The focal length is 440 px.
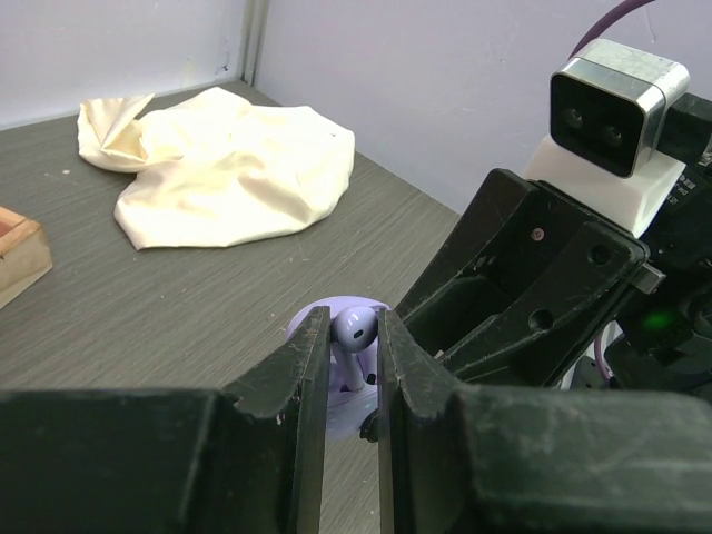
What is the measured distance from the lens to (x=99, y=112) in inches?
22.18

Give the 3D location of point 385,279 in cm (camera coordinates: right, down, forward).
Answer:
(3.6, 1.4, 53.3)

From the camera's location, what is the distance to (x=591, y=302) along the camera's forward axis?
163mm

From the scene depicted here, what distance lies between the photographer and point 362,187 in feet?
2.183

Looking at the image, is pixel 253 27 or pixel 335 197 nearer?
pixel 335 197

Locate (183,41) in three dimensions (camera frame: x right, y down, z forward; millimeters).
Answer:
(-281, -368, 700)

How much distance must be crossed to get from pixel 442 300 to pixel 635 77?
0.111 m

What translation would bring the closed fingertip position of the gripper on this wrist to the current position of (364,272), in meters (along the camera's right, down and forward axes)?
(0.012, -0.013, 0.383)

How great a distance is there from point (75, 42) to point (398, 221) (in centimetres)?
49.2

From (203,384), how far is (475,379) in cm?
26.5

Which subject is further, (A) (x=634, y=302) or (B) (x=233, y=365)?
(B) (x=233, y=365)

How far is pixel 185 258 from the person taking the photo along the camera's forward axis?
46.2cm

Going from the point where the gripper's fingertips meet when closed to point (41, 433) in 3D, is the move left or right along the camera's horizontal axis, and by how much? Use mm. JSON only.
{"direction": "left", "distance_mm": 21}

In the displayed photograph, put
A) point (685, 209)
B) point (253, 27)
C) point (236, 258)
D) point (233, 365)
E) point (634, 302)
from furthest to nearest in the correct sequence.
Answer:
point (253, 27), point (236, 258), point (233, 365), point (634, 302), point (685, 209)

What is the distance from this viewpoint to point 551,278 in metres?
0.171

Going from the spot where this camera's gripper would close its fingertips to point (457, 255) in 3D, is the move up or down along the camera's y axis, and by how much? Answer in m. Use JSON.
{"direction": "up", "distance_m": 0.023}

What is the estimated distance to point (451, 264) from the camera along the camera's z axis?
0.194 meters

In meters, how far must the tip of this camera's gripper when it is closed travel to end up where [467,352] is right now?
0.053

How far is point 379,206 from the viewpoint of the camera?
2.116 ft

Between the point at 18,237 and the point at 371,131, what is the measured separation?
55.2 cm

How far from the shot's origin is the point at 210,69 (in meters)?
0.779

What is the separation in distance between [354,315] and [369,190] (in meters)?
0.544

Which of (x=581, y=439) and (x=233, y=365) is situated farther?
(x=233, y=365)

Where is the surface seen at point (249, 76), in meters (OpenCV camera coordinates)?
(-0.206, -0.373, 0.841)

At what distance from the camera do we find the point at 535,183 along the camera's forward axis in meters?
0.192

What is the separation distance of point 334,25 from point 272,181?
366 millimetres

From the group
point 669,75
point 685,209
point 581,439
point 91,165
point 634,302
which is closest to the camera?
point 581,439
